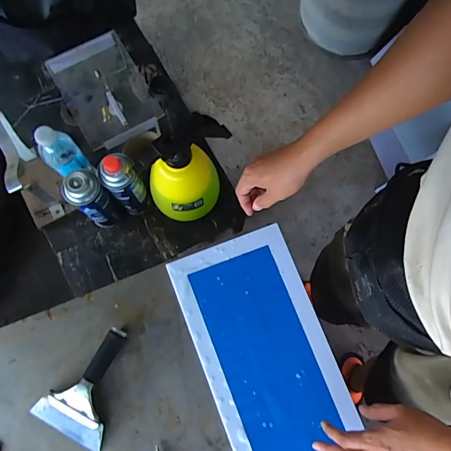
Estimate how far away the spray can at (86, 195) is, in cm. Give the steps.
Endpoints: (64, 177), (117, 219)
Real size: about 13.2 cm
Apparent size = sqrt((117 - 64)^2 + (219 - 177)^2) = 68 px
Focal length: about 370 px
Distance = focal length * real size / apparent size = 370 * 13.2 / 68 = 71.8 cm
